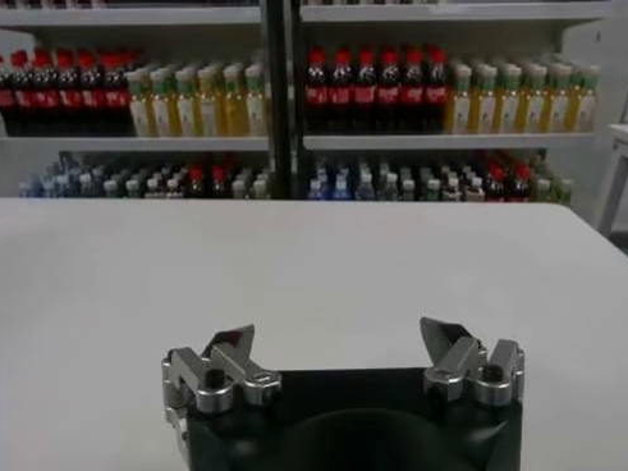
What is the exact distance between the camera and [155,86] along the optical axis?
129.2cm

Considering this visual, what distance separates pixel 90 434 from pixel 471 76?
1.30m

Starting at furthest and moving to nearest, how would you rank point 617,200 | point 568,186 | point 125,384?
point 568,186 → point 617,200 → point 125,384

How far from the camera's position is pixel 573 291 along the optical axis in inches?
15.76

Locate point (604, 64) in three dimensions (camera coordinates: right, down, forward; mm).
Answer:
(838, -492, 1187)

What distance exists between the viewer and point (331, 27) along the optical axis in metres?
1.41

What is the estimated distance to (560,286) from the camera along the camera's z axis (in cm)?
41.0

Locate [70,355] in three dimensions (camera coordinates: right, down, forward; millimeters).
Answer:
(-197, 97, 349)

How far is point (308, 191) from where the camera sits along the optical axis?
54.81 inches

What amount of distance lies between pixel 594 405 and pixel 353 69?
1.15m

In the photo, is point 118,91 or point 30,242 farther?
point 118,91

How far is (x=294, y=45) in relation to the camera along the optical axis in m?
1.17

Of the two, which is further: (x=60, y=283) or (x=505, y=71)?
(x=505, y=71)

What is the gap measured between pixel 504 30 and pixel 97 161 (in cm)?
152.1

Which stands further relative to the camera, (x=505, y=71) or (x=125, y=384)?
(x=505, y=71)

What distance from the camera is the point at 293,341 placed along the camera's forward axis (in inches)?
13.95

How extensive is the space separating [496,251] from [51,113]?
139.6cm

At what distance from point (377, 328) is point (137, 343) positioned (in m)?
0.20

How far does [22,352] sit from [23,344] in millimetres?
12

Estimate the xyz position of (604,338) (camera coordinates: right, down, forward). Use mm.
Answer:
(240, 85, 338)

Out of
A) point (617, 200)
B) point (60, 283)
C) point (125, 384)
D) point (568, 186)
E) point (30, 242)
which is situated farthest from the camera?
point (568, 186)

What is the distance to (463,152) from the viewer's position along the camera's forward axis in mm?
1473

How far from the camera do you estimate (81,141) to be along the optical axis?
1332 mm
